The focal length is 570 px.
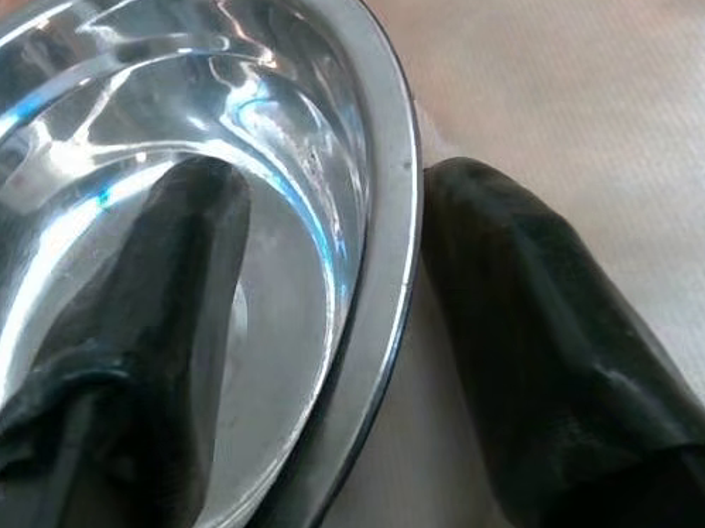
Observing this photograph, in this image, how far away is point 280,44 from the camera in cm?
11.7

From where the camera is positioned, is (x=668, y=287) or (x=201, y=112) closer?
(x=668, y=287)

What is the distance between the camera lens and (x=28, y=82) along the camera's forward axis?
0.146 metres

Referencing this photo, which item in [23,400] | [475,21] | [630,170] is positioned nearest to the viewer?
[23,400]

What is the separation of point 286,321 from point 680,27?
100mm

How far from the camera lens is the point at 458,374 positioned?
0.265ft

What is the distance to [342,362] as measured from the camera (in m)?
0.066

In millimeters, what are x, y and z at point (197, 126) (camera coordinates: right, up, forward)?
(-40, 35, 143)

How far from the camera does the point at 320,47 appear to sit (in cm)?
10.4

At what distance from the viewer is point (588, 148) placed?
111 mm

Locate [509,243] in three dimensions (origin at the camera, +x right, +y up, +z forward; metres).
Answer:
(0.019, 0.002, 0.069)

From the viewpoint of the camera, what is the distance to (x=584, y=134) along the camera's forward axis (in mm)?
112

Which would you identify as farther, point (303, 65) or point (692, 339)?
point (303, 65)

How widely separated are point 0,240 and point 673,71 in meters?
0.166

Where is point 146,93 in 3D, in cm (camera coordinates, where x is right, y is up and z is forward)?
(-5.4, 4.5, 14.5)

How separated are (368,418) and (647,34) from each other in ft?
0.344

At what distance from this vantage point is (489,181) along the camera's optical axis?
0.086m

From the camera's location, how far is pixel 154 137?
0.150 meters

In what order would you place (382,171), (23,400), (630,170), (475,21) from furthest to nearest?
(475,21)
(630,170)
(382,171)
(23,400)

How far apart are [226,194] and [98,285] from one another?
25 millimetres

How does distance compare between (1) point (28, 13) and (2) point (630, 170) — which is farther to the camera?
(1) point (28, 13)

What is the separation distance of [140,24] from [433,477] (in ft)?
0.404

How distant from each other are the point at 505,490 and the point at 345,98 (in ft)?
0.212
